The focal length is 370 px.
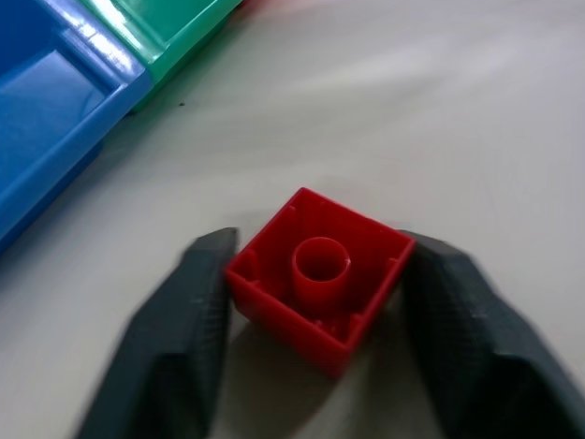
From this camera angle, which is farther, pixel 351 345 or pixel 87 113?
pixel 87 113

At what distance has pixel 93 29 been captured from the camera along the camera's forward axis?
0.122 meters

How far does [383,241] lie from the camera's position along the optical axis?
0.088 meters

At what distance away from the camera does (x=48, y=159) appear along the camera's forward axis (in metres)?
0.105

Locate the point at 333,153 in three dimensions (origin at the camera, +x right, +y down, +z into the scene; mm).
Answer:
(16, -25, 143)

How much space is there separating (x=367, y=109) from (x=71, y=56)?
11.2cm

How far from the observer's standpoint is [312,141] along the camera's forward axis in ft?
0.490

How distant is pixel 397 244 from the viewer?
86 millimetres

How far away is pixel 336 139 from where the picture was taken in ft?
0.487

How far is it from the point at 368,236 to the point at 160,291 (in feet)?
0.161

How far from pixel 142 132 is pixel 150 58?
0.041 metres

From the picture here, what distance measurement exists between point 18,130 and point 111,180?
0.154ft

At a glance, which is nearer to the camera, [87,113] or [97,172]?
[87,113]

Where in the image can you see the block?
(315, 277)

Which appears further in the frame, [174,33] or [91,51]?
[174,33]

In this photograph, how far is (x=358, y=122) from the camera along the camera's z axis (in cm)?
15.3

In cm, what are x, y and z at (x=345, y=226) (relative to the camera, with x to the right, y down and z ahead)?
(1.3, 0.2, 9.3)

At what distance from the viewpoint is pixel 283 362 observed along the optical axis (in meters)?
0.088
